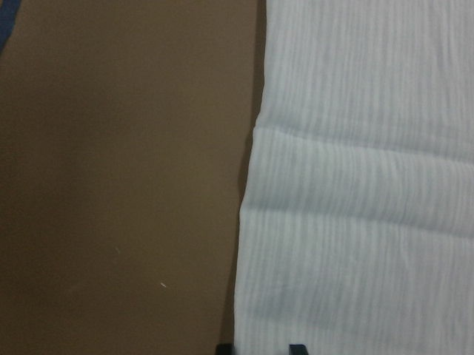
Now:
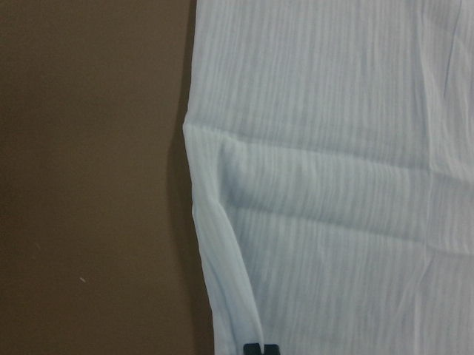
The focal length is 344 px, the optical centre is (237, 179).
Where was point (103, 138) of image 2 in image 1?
[178, 141]
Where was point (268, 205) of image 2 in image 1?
[348, 208]
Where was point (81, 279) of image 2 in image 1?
[163, 284]
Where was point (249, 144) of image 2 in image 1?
[325, 144]
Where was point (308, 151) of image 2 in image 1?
[386, 151]
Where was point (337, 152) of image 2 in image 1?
[416, 152]
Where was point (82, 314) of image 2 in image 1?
[165, 321]
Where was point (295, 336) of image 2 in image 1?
[381, 344]
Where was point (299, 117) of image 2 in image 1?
[376, 115]
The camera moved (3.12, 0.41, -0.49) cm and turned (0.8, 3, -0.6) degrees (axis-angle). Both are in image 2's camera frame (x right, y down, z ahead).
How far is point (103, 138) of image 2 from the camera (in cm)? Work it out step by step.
Same point in image 1: (178, 141)
Lens distortion: small
Without the rotation = (178, 141) rotated by (-0.8, -3, 0.6) degrees = (160, 145)
Disparity in x = 160 - 103 = 57 px
Pixels from centre = 160 - 237 = -77 px
Depth = (focal length * move right - pixels from centre * move ahead) / disparity = (344 * 3.12 - (-77) * (-0.49)) / 57 = (1073.28 - 37.73) / 57 = 1035.55 / 57 = 18.2 cm
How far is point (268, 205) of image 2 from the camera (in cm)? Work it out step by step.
Same point in image 1: (348, 208)
Lens distortion: small
Without the rotation = (348, 208) rotated by (-0.8, -3, 0.6) degrees = (328, 213)
Disparity in x = 328 - 268 = 60 px
Pixels from centre = 328 - 237 = 91 px
Depth = (focal length * move right - pixels from centre * move ahead) / disparity = (344 * 3.12 - 91 * (-0.49)) / 60 = (1073.28 - (-44.59)) / 60 = 1117.87 / 60 = 18.6 cm
